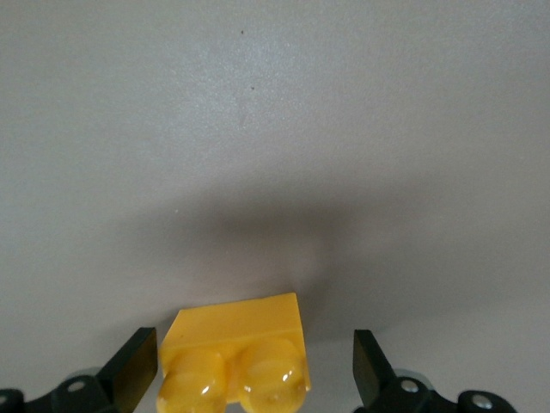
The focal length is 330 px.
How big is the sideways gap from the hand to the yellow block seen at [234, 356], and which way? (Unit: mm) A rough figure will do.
8 mm left
